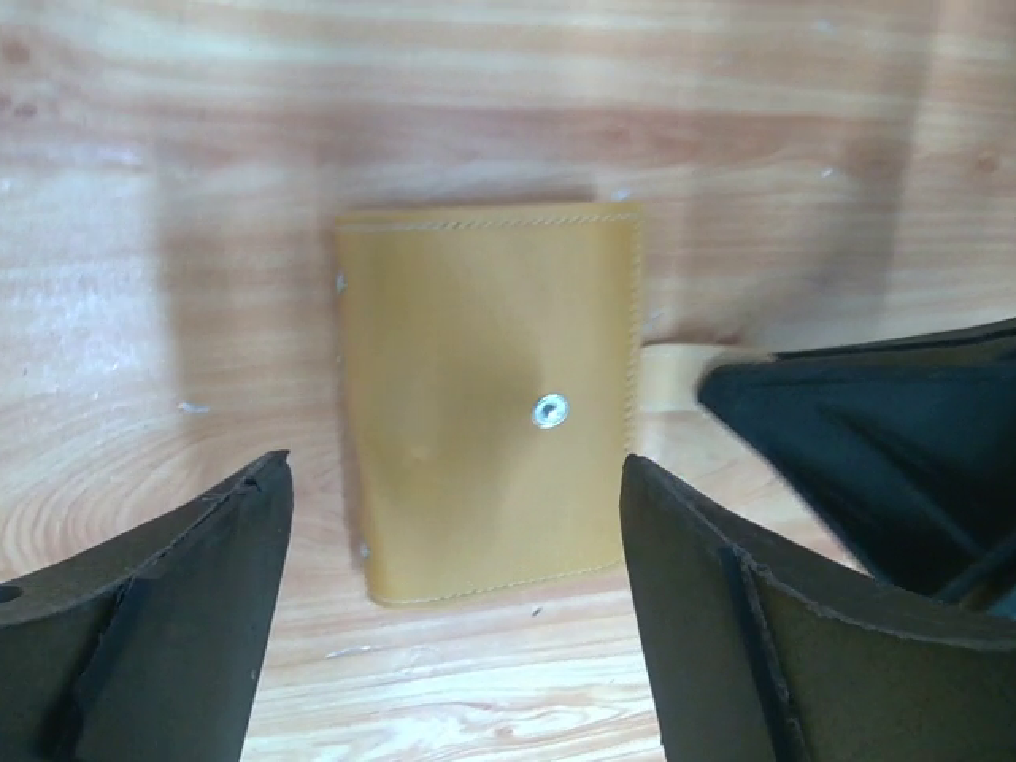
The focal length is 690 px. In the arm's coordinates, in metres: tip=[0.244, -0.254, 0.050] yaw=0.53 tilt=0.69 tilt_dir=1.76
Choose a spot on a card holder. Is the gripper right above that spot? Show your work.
Card holder: pixel (489, 300)
Going straight down, the gripper lands at: (428, 433)
Gap right in the picture ≈ 0.015 m
Gap up in the picture ≈ 0.033 m
Picture right, in the arm's axes = (cos(yaw), sin(yaw)) = (cos(0.53), sin(0.53)) = (0.863, 0.506)
Picture up, in the arm's axes = (-sin(yaw), cos(yaw)) = (-0.506, 0.863)
Move = gap right × picture right + gap up × picture up = 0.015 × (0.863, 0.506) + 0.033 × (-0.506, 0.863) = (-0.004, 0.036) m
Goal = tip + move = (0.244, -0.254) + (-0.004, 0.036) = (0.240, -0.218) m
Distance to move = √((-0.004)² + 0.036²) = 0.036 m
Lined up (within 0.02 m)? 0.036 ≥ 0.02, so no
